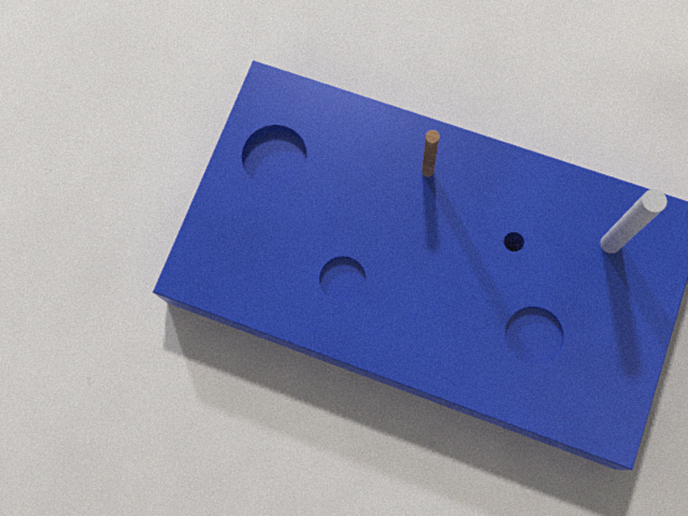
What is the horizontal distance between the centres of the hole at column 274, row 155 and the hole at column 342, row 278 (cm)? 6 centimeters
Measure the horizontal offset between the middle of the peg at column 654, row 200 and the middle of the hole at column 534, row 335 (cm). 5 centimeters
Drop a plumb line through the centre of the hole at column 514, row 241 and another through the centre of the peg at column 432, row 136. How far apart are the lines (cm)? 4 centimeters
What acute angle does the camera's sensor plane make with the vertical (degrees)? 76°
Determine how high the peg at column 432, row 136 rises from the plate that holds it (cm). 3 centimeters
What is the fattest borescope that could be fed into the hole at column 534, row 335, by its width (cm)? 2 centimeters
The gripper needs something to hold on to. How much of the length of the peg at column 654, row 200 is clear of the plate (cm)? 5 centimeters
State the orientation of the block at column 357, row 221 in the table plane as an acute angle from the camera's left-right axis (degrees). 21°
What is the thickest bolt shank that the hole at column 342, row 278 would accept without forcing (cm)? 2 centimeters
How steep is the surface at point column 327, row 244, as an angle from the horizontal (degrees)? 0°
